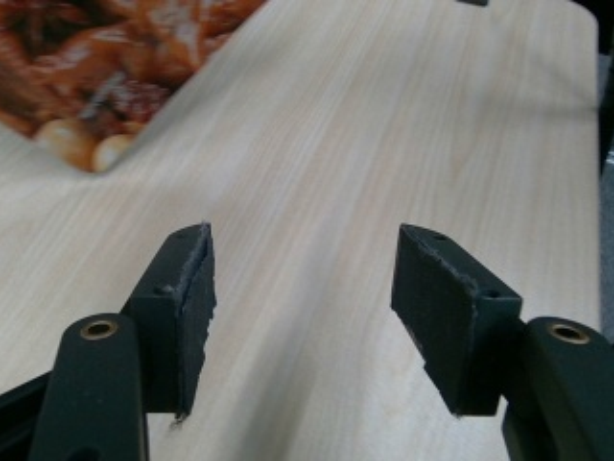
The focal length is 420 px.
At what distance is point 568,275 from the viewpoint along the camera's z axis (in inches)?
7.25

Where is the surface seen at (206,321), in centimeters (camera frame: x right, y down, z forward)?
(-2.2, 2.0, 9.0)

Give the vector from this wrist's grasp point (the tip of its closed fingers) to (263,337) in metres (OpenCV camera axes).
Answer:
(-0.015, 0.032, 0.040)

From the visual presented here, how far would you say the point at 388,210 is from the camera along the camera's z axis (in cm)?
19.2

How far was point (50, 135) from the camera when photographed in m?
0.165

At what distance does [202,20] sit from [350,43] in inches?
4.53

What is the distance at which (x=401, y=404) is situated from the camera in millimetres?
147

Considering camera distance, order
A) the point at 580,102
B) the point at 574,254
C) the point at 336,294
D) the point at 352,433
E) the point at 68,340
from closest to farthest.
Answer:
1. the point at 68,340
2. the point at 352,433
3. the point at 336,294
4. the point at 574,254
5. the point at 580,102

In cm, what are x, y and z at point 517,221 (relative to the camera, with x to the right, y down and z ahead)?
(9.4, -0.4, 19.7)

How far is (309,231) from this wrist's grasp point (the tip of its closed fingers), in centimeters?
6.7

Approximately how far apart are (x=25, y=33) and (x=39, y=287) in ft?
0.307

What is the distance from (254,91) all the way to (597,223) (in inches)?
7.01

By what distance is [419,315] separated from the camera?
0.093 m

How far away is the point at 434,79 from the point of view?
246 mm

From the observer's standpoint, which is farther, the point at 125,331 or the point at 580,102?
the point at 580,102

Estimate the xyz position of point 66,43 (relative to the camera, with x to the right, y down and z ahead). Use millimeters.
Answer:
(-90, -70, 147)

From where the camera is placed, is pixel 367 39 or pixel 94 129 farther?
pixel 367 39

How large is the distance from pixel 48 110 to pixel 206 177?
0.228ft

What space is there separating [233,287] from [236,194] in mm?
45

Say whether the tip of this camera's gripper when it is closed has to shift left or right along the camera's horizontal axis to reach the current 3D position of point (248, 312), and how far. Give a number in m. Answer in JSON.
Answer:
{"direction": "left", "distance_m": 0.022}

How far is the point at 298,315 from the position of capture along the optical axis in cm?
16.0

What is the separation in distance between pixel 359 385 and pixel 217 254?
74 mm

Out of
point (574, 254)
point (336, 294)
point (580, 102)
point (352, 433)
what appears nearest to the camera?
point (352, 433)

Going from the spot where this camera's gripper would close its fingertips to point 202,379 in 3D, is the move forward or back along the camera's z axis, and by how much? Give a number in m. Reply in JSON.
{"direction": "forward", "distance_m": 0.029}

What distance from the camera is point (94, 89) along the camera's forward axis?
162 mm

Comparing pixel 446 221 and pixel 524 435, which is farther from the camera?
pixel 446 221

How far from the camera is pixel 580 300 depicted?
0.584 ft
